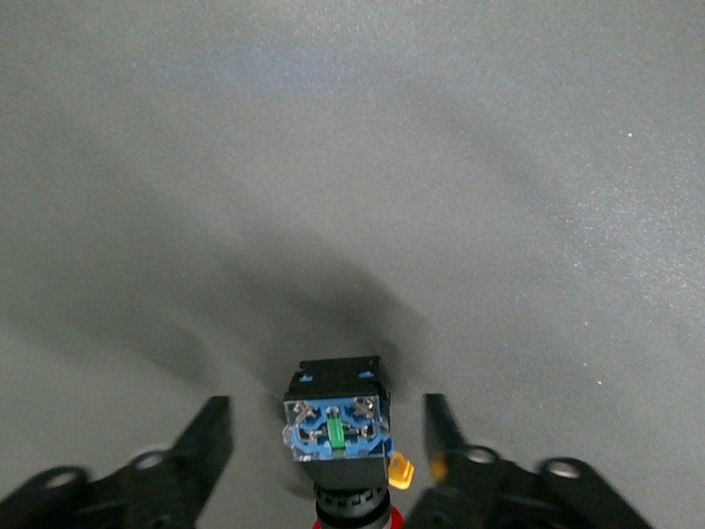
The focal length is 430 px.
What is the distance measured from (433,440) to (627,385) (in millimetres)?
85

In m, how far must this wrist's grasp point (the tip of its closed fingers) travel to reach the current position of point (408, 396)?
0.034

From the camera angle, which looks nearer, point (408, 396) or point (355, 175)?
point (355, 175)

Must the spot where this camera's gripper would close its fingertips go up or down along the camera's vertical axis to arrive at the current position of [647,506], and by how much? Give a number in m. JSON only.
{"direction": "down", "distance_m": 0.039}

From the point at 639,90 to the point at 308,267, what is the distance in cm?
12.4

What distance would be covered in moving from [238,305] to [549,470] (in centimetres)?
11.8

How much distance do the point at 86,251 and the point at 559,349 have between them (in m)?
0.187

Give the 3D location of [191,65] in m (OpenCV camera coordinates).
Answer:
(-0.055, -0.068, 0.142)

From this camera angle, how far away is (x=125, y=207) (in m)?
0.159

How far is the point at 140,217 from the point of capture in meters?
0.159

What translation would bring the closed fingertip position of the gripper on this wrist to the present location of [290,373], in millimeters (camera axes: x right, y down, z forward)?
(-16, -20, 10)

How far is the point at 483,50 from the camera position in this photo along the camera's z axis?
5.28 inches

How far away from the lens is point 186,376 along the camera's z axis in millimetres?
178

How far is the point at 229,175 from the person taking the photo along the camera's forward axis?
0.152 meters

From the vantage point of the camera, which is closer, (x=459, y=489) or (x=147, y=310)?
(x=459, y=489)

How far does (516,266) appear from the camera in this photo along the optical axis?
154 millimetres

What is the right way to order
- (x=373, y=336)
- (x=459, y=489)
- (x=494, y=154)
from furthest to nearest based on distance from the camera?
(x=373, y=336)
(x=494, y=154)
(x=459, y=489)

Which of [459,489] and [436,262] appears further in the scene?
[436,262]

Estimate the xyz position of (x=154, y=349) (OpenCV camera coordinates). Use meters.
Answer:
(-0.083, 0.033, 0.176)

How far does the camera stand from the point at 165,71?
14.3cm

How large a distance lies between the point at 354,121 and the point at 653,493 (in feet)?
0.636

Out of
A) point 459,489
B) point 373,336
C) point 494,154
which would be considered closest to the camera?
point 459,489

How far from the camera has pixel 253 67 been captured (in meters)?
0.141

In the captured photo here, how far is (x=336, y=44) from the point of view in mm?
137

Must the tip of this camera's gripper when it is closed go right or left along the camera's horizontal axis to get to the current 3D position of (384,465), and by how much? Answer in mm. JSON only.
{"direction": "right", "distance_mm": 20}

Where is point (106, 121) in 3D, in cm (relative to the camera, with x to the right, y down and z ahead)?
(-8.8, -5.2, 15.0)
